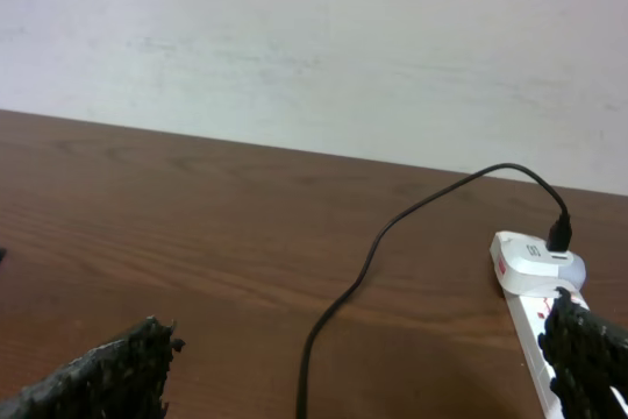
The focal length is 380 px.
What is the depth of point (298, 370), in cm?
27.7
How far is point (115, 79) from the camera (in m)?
0.616
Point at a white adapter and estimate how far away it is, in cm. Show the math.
Pixel: (535, 269)
Endpoints: (529, 296), (543, 241)
Size in the image = √((543 - 529)² + (296 - 241)²) = 57 px
True size ≈ 5.1 cm
Depth = focal length × true size / size in the image = 380 × 5.1 / 57 = 34.0 cm
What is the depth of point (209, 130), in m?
0.632
